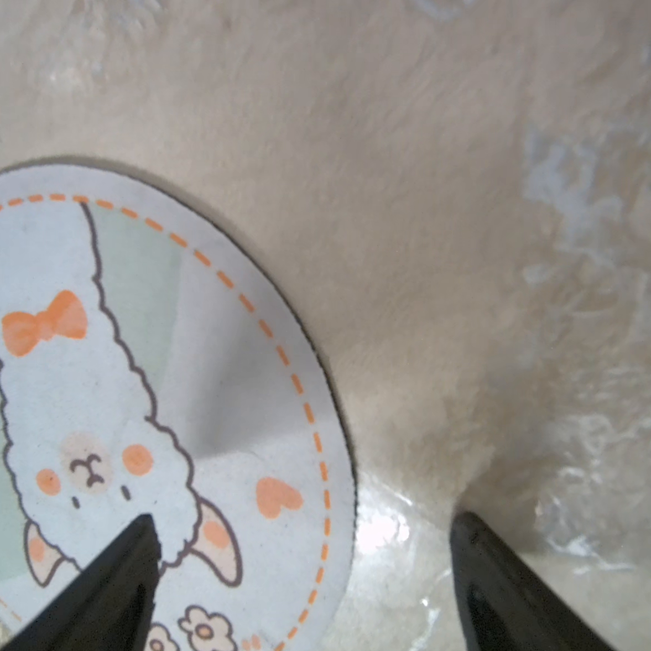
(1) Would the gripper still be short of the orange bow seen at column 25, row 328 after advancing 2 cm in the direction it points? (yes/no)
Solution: Yes.
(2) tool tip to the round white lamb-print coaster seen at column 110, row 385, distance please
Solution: 67 mm.
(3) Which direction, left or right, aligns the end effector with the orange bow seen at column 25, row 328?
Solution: Left.
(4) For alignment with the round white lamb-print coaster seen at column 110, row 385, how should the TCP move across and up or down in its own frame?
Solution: Left: 56 mm, up: 27 mm.
